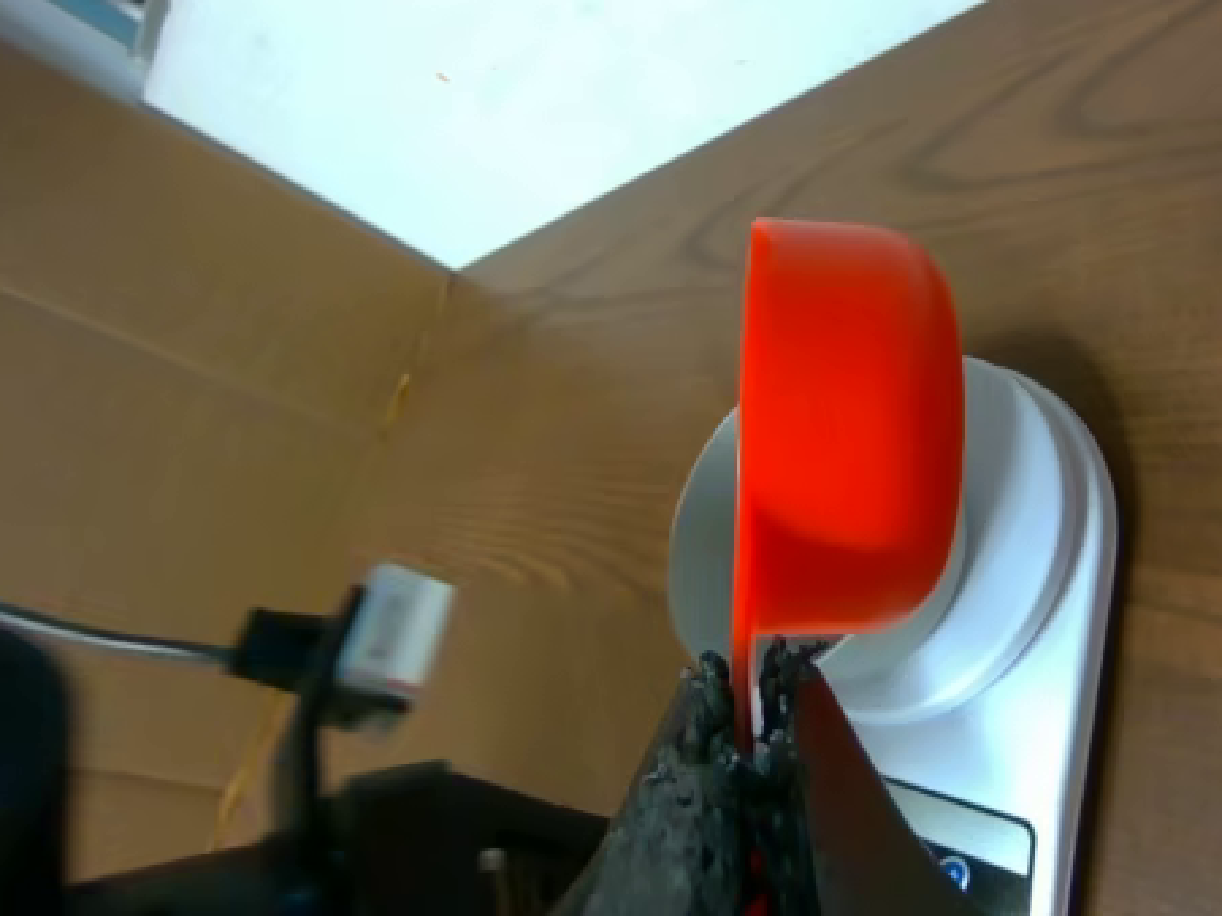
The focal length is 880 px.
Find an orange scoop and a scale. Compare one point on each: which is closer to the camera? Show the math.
Orange scoop: at (852, 356), depth ~ 9.4 cm
Scale: at (971, 711), depth ~ 28.8 cm
Depths: 9.4 < 28.8
Answer: orange scoop
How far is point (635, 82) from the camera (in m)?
0.630
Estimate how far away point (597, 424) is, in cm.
61.7
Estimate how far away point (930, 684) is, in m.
0.287
